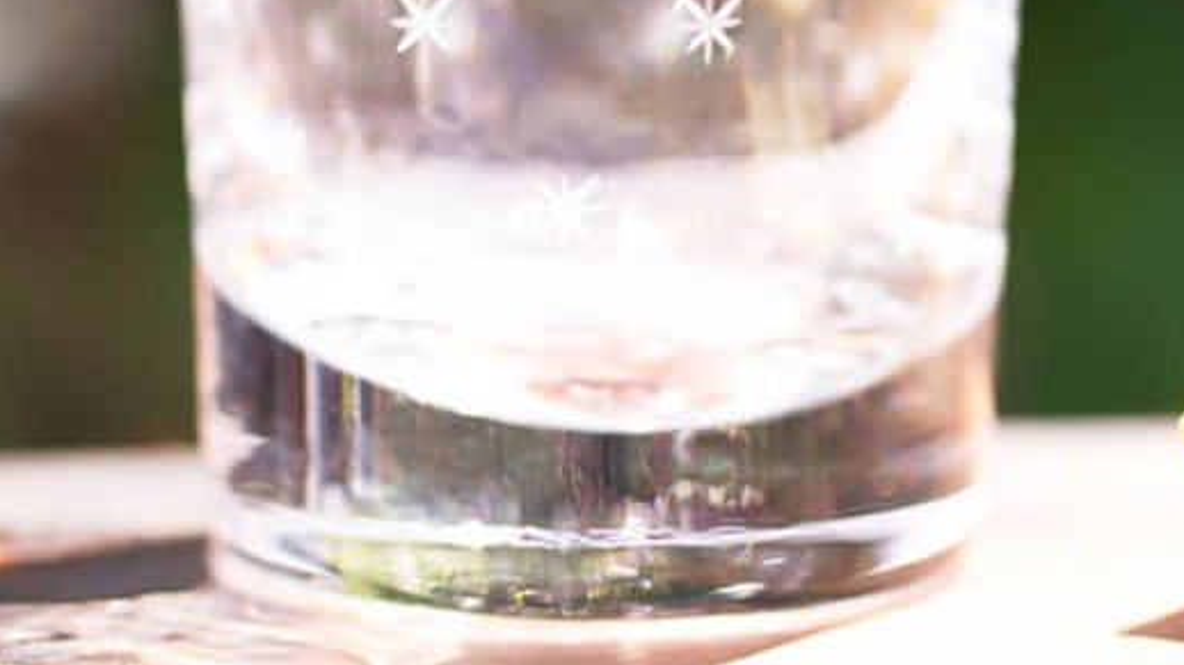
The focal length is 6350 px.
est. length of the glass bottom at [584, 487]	5.2 cm
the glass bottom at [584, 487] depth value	43.3 cm
